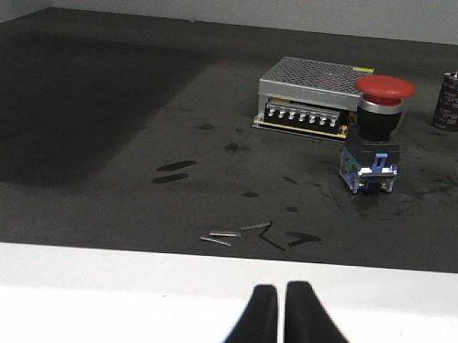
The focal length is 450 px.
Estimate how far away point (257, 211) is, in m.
0.292
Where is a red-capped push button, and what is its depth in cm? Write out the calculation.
Location: (381, 89)
Edges: (354, 84), (410, 95)
Apparent size = √((410 − 354)² + (95 − 84)²) = 57 px
Physical size ≈ 3.7 cm
Distance from the camera = focal length × physical size ÷ apparent size = 450 × 3.7 ÷ 57 = 29.2 cm
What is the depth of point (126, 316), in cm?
18.5
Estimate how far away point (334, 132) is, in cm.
40.5
